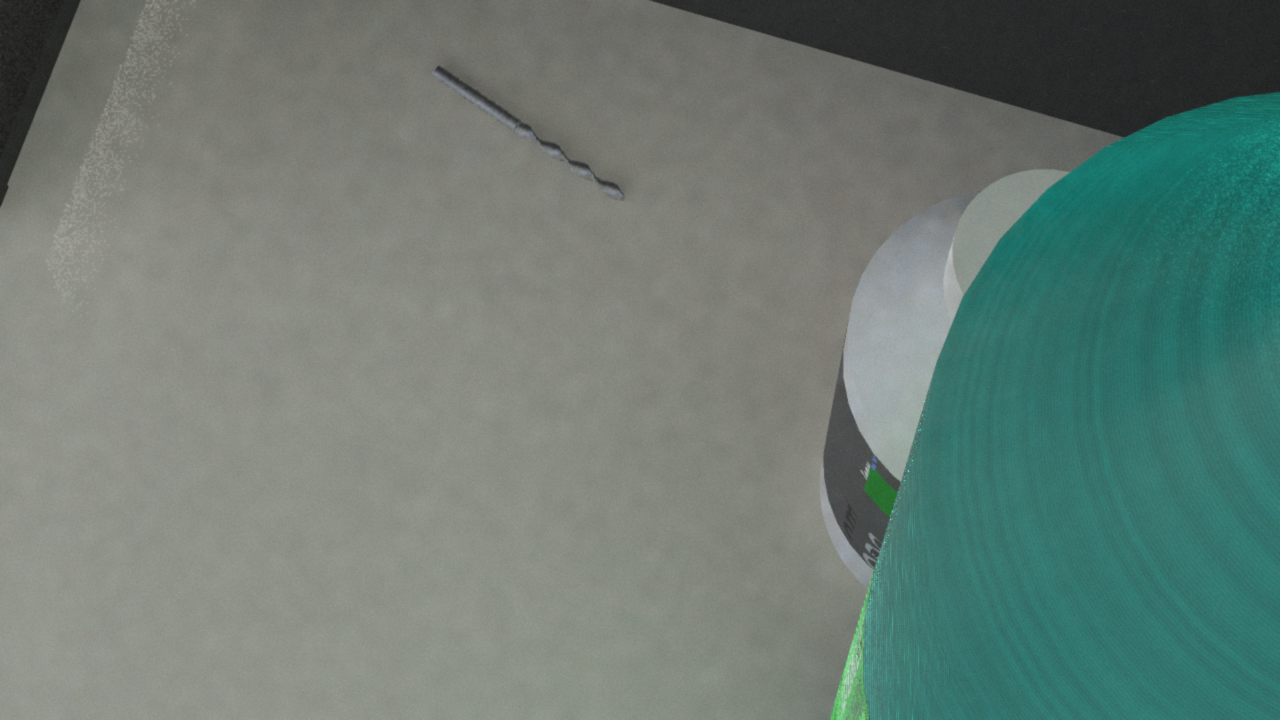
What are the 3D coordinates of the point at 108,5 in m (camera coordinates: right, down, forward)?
(-0.118, -0.079, 0.515)

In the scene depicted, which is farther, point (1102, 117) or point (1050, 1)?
point (1102, 117)

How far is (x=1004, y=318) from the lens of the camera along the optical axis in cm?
22.6

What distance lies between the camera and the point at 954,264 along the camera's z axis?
0.359 metres

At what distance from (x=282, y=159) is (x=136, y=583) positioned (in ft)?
0.320

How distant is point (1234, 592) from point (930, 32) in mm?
304

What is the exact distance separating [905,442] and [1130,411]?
18.4cm

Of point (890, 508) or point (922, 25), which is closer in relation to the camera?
point (890, 508)

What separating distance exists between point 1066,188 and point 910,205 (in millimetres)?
259

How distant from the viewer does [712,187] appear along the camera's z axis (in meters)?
0.497

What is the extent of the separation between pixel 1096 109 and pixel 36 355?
0.230 metres

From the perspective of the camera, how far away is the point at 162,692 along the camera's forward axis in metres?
0.460

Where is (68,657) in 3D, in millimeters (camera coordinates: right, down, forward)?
(-114, 59, 463)

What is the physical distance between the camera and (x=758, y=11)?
19.74 inches

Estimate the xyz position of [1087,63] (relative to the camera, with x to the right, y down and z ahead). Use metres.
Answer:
(0.092, -0.061, 0.476)

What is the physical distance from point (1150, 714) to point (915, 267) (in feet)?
0.602

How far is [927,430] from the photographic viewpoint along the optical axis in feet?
0.757

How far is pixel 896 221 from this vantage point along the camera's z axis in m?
0.493

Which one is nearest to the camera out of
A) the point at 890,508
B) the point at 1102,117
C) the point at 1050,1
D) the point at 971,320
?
the point at 971,320

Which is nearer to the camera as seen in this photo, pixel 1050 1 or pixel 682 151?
pixel 1050 1

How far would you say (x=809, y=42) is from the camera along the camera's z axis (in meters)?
0.507

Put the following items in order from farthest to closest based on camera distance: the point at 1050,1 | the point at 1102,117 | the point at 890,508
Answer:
the point at 1102,117 → the point at 1050,1 → the point at 890,508

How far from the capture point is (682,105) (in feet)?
1.653
